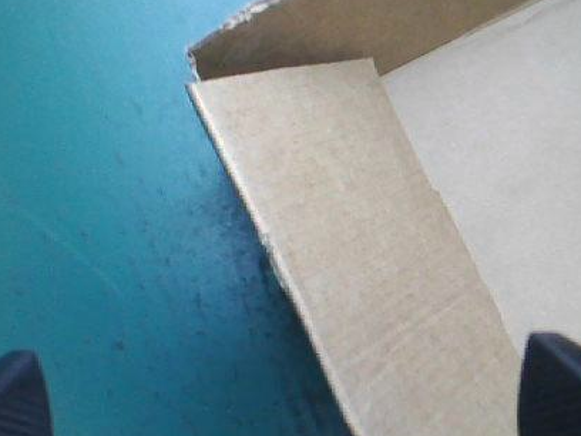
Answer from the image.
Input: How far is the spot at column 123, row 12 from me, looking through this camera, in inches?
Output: The spot at column 123, row 12 sits about 12.4in away.
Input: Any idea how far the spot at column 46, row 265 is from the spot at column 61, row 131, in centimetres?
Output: roughly 6.0cm
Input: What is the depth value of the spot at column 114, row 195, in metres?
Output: Depth: 0.309m.
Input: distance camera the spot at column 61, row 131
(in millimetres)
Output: 311mm.
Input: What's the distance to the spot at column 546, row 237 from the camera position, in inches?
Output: The spot at column 546, row 237 sits about 12.0in away.
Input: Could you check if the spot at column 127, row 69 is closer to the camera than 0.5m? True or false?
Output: True
